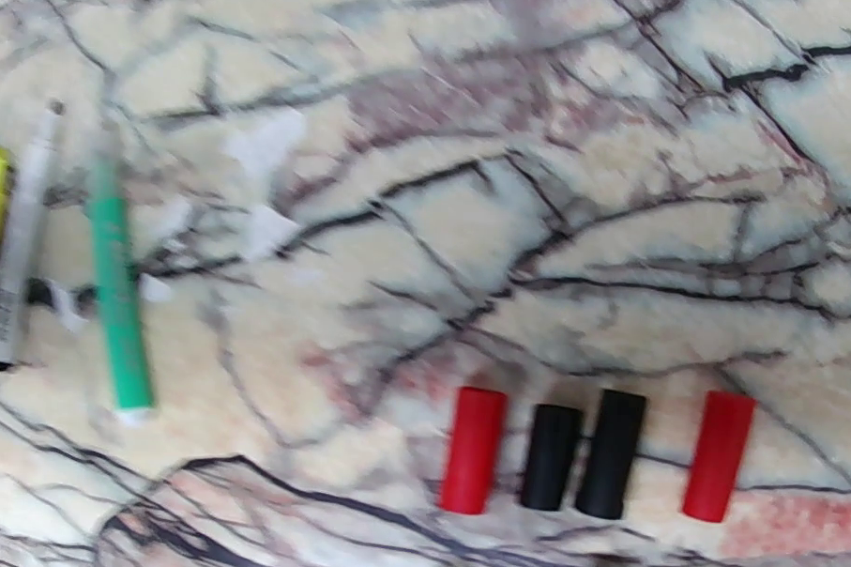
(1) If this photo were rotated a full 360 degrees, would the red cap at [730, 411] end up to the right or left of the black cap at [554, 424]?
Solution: right
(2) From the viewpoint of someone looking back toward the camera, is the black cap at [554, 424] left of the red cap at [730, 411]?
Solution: no
